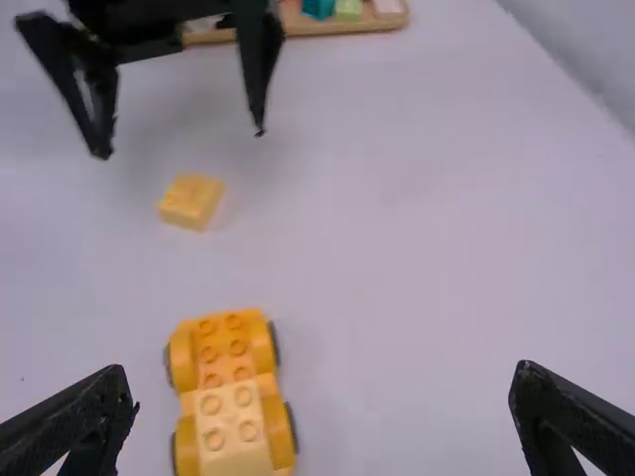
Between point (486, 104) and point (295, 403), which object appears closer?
point (295, 403)

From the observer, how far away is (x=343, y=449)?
0.702 feet

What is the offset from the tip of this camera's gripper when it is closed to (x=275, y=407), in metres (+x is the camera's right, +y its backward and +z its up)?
(-0.022, -0.099, -0.047)

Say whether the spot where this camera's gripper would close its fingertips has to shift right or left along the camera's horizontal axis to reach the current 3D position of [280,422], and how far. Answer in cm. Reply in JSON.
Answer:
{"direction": "left", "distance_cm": 1.9}

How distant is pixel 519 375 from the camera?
9.1cm

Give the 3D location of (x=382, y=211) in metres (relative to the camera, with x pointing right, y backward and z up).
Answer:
(0.051, -0.310, 0.025)

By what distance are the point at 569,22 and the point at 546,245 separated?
352 millimetres

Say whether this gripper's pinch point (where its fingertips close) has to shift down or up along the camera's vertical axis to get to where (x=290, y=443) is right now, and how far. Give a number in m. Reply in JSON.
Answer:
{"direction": "down", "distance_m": 0.062}

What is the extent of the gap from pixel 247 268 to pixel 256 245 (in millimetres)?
20

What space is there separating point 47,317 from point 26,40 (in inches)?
6.29

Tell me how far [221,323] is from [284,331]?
0.138ft

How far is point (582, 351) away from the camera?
257 mm

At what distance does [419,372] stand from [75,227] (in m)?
0.259

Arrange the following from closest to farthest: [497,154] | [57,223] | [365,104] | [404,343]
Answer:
[404,343] → [57,223] → [497,154] → [365,104]

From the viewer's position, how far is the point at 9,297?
247 millimetres

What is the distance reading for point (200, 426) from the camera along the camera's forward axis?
7.09 inches

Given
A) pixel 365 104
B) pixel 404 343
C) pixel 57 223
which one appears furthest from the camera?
pixel 365 104

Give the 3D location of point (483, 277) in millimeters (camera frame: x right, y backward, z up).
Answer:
(120, -283, -25)

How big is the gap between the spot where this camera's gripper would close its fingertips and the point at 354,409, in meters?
0.147

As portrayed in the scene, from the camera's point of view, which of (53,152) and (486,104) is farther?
(486,104)

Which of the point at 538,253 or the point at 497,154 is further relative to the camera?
the point at 497,154

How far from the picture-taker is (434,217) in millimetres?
311

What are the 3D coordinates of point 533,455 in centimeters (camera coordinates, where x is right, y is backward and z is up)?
(4.7, -8.5, -4.7)

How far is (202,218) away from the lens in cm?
28.1

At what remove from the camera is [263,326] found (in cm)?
21.6

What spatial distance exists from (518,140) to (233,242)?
28.7 centimetres

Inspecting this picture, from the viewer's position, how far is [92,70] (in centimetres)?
23.4
